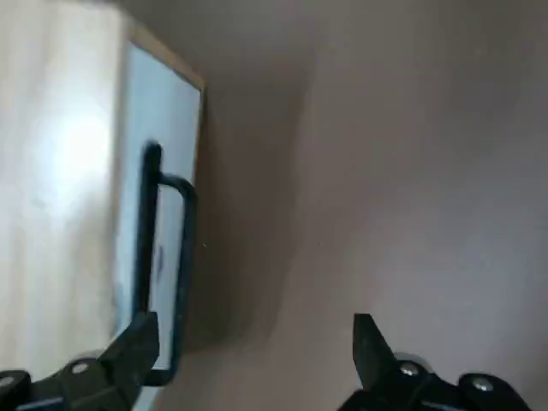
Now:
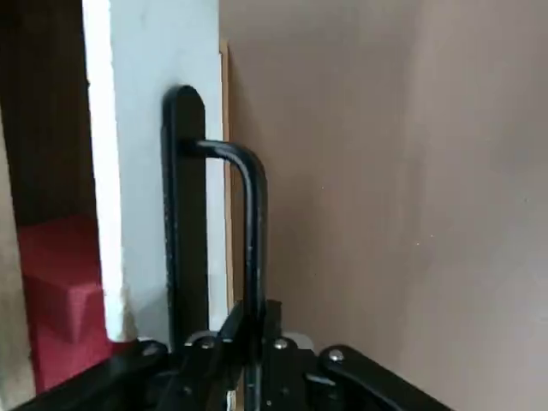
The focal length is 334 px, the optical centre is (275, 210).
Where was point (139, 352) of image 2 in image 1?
on the gripper
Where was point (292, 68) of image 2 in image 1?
[252, 108]
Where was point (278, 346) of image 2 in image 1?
on the gripper
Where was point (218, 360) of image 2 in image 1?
on the gripper
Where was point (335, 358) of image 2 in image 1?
on the gripper
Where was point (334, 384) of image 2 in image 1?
on the gripper
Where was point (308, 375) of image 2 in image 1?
on the gripper
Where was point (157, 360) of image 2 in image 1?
on the gripper
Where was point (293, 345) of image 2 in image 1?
on the gripper
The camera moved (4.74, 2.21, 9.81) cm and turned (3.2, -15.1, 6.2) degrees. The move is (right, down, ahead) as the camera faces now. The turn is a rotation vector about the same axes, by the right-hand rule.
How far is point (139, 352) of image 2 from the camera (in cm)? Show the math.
Match in image 1: it moves with the camera, so can't triangulate
Depth ≈ 10.4 cm
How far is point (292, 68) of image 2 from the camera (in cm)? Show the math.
Match in image 1: (252, 108)
Lens distortion: small
Corrected for the turn = (252, 108) rotated by (-3.2, 15.1, -6.2) degrees = (330, 125)
Parallax in y = 125 - 68 = 57 px
Pixels from centre = 125 - 210 = -85 px
Depth = (focal length · move down - pixels from centre · move ahead) / parallax = (334 · 2.21 - (-85) · 9.81) / 57 = (738.14 - (-833.85)) / 57 = 1571.99 / 57 = 27.6 cm
